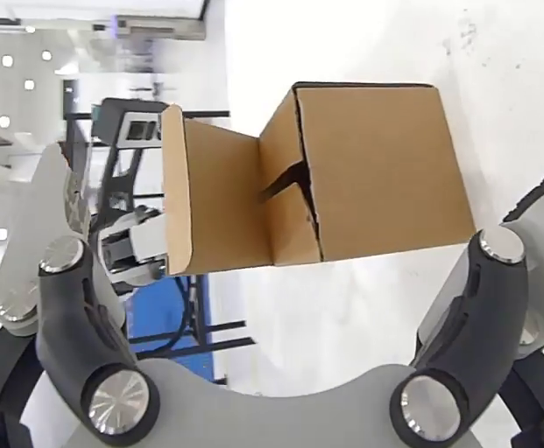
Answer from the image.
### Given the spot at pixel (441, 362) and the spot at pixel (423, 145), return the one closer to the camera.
the spot at pixel (441, 362)

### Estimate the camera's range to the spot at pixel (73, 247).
3.6 inches

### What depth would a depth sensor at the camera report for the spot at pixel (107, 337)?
3.0 inches

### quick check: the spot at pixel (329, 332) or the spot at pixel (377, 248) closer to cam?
the spot at pixel (377, 248)

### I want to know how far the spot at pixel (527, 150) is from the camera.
6.6 inches

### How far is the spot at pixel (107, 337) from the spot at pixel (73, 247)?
0.9 inches

